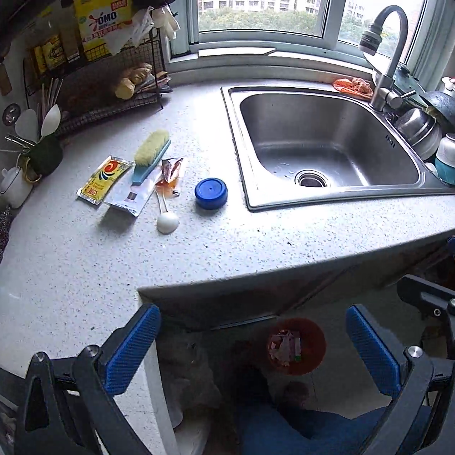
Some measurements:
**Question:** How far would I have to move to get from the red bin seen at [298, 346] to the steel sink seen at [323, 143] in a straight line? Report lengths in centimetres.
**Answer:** 78.7

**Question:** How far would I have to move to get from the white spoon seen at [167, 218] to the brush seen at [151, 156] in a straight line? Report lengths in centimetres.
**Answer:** 11.4

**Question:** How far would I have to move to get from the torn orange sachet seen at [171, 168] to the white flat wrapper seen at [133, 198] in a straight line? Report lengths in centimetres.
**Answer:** 7.3

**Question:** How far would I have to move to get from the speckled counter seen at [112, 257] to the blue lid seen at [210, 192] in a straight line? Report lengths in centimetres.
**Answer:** 15.7

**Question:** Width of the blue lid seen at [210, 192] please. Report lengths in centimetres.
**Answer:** 4.3

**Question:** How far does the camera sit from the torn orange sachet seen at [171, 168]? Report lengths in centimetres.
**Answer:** 30.3

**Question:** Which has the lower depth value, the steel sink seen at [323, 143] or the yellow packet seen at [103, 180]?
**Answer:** yellow packet

